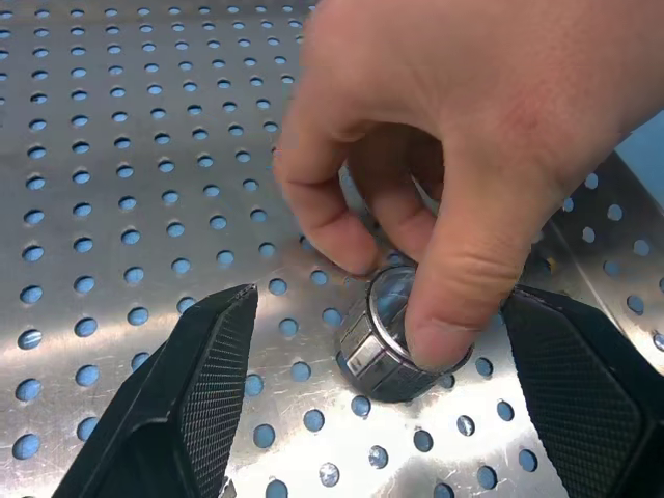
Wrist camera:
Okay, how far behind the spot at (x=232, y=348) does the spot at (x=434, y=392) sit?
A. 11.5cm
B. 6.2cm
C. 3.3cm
B. 6.2cm
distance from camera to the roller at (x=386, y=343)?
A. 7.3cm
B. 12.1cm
B. 12.1cm
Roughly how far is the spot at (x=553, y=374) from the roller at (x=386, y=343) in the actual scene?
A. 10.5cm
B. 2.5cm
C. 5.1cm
C. 5.1cm
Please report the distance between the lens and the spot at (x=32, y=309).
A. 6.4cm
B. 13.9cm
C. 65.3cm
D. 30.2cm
B. 13.9cm
